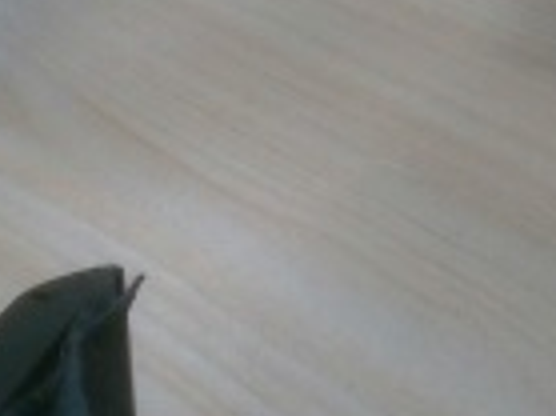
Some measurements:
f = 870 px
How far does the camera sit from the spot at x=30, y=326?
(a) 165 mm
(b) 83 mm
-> b
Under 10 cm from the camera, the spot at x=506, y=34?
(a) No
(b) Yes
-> a
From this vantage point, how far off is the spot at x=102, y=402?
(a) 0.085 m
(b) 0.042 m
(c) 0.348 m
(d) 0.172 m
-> a
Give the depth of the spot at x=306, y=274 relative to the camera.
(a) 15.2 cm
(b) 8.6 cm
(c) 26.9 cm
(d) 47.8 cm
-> a
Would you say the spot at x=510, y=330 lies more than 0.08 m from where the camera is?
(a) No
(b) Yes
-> b
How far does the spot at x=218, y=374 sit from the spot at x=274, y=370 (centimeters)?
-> 0.9 cm.
